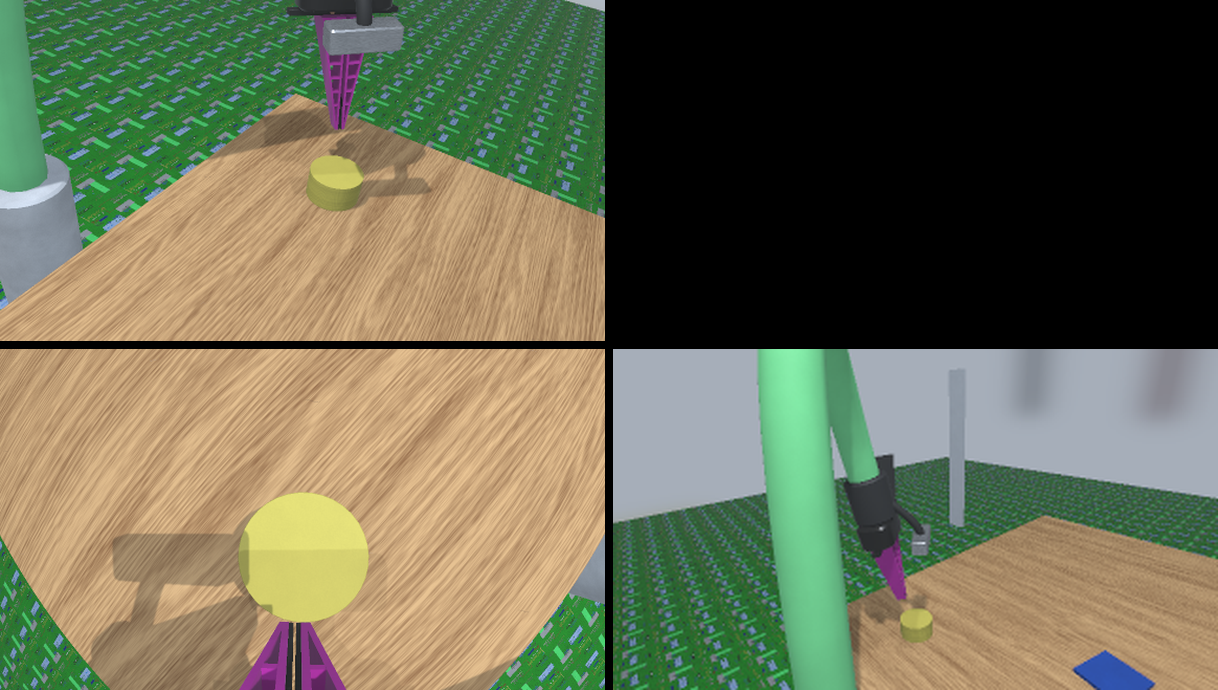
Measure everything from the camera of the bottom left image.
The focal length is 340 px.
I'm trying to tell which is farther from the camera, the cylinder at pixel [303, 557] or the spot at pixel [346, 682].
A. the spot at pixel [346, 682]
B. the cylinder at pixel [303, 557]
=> A
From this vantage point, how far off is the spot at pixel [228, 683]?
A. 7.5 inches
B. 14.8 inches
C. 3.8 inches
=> A
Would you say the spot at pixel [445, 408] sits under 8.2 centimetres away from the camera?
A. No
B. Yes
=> A
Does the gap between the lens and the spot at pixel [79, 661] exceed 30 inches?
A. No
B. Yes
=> B
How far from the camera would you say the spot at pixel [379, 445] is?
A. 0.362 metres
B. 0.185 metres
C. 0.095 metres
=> B
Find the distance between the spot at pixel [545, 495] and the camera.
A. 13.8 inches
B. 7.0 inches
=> B
